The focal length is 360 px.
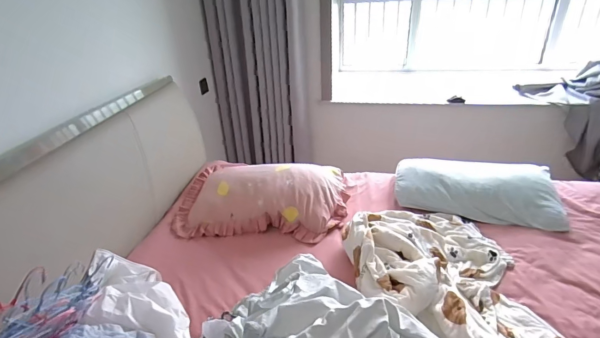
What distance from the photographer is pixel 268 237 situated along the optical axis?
57.26 inches

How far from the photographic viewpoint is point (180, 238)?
1440 mm

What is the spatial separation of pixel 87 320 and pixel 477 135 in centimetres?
237.0

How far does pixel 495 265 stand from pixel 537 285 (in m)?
0.134

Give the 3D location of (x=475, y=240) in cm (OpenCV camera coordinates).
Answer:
(65.3, 26.5, 134.2)

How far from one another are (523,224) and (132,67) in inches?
72.42

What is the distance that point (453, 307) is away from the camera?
1002mm

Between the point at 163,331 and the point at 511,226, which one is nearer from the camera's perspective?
the point at 163,331

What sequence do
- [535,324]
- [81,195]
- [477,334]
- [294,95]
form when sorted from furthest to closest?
[294,95] → [81,195] → [535,324] → [477,334]

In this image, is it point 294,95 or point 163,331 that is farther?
point 294,95

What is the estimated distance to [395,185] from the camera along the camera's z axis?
5.392 feet

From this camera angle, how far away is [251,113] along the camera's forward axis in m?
2.554

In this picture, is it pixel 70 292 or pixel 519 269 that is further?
pixel 519 269

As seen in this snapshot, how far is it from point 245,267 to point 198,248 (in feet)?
0.709

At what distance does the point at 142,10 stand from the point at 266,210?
1.061 m

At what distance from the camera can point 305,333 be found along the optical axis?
2.644ft

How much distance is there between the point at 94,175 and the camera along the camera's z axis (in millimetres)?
1243

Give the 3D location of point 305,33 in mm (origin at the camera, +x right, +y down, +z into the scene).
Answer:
(37, -866, 2309)

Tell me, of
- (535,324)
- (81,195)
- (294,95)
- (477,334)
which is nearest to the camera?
(477,334)

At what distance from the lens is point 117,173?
1.304 m

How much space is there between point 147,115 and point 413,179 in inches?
45.35

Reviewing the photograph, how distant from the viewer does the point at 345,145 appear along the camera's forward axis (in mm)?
2536

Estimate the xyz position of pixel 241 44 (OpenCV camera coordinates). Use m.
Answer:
(-0.375, -0.802, 2.320)
